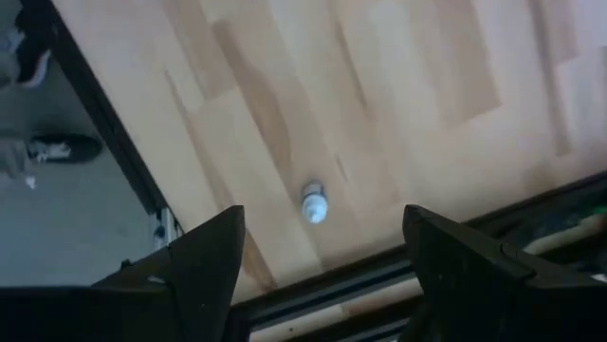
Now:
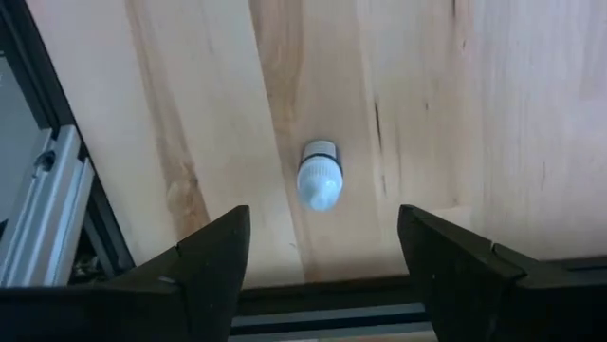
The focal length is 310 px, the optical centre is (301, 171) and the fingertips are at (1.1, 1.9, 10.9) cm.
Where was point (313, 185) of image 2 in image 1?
[311, 210]
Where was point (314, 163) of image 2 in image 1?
[310, 198]
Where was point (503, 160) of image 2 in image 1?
[414, 167]
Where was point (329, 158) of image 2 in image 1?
[318, 193]
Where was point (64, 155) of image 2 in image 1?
[168, 226]
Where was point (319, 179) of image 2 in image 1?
[314, 206]
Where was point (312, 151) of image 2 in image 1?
[307, 191]
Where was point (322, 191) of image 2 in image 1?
[317, 212]
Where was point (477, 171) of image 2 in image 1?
[402, 176]
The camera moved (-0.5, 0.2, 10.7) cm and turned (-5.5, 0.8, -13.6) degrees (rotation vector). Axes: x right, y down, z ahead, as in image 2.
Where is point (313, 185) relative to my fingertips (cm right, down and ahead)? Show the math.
In image 1: (311, 210)
Lens distortion: small, but there's too little parallax to triangulate reliably
Depth ~ 11.0 cm
Right of the camera = (x - centre x) * depth / focal length = (313 - 301) * 11.0 / 310 = 0.4 cm
Down from the camera = (y - centre y) * depth / focal length = (185 - 171) * 11.0 / 310 = 0.5 cm
From the fingertips = (right, down, depth) - fingertips = (0.4, 0.5, 11.0) - (1.1, 1.9, 10.9) = (-0.7, -1.4, 0.1) cm
Would the fingertips close on that exact spot? maybe
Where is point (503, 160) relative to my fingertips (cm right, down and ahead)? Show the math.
In image 1: (414, 167)
Lens distortion: small
Corrected for the turn = (414, 167) rotated by (5.5, -0.8, 13.6) degrees = (411, 164)
Parallax in x = 411 - 503 = -92 px
Pixels from centre = 411 - 301 = 110 px
Depth = (focal length * move right - pixels from centre * move ahead) / parallax = (310 * (-0.5) - 110 * 10.7) / (-92) = (-155 - 1177) / (-92) = -1332 / (-92) = 14.5 cm
Right of the camera = (x - centre x) * depth / focal length = (503 - 301) * 14.5 / 310 = 9.4 cm
Down from the camera = (y - centre y) * depth / focal length = (160 - 171) * 14.5 / 310 = -0.5 cm
From the fingertips = (right, down, depth) - fingertips = (9.4, -0.5, 14.5) - (1.1, 1.9, 10.9) = (8.3, -2.4, 3.6) cm
Would the fingertips close on that exact spot? no
